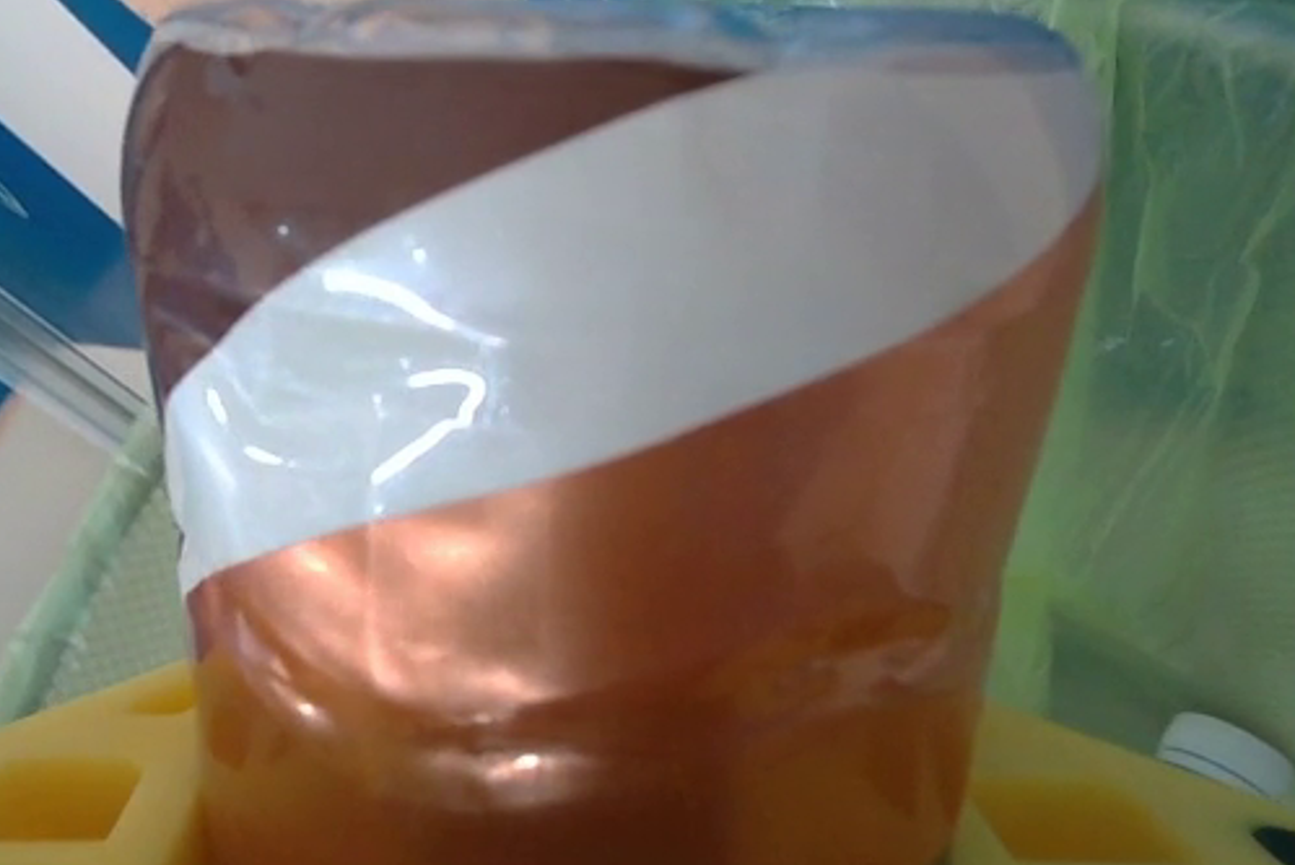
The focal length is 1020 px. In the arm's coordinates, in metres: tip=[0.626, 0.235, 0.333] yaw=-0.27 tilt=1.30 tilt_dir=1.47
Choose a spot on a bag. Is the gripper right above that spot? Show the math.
Bag: pixel (1234, 370)
Where the gripper would land: (554, 708)
Gap right in the picture ≈ 0.085 m
Gap up in the picture ≈ 0.089 m
Picture right, in the arm's axes = (cos(yaw), sin(yaw)) = (cos(-0.27), sin(-0.27)) = (0.964, -0.267)
Picture up, in the arm's axes = (-sin(yaw), cos(yaw)) = (0.267, 0.964)
Move = gap right × picture right + gap up × picture up = 0.085 × (0.964, -0.267) + 0.089 × (0.267, 0.964) = (0.106, 0.063) m
New position = tip + move = (0.626, 0.235) + (0.106, 0.063) = (0.732, 0.298) m
Distance to move = √(0.106² + 0.063²) = 0.123 m
Lined up (within 0.02 m)? 0.123 ≥ 0.02, so no
